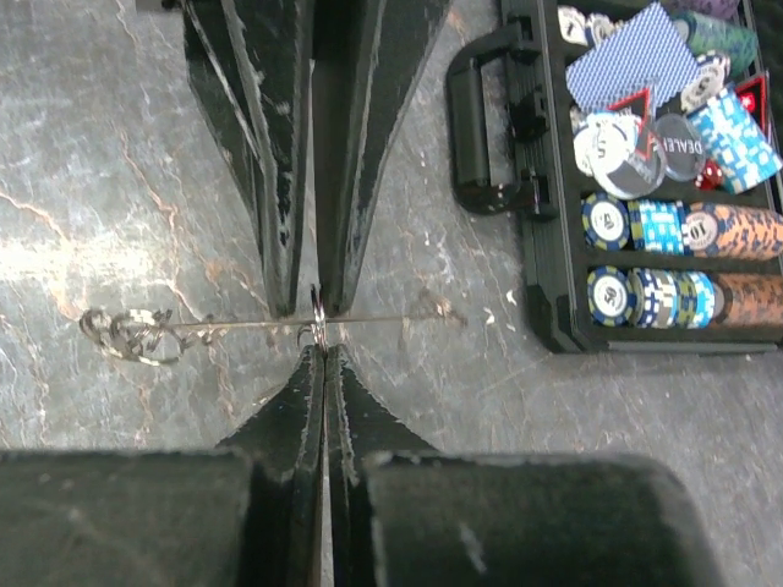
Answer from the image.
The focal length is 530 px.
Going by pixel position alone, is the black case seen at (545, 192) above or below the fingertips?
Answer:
Above.
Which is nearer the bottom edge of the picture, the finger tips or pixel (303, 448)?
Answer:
Pixel (303, 448).
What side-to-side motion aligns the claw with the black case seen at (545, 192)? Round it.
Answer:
14 cm right.
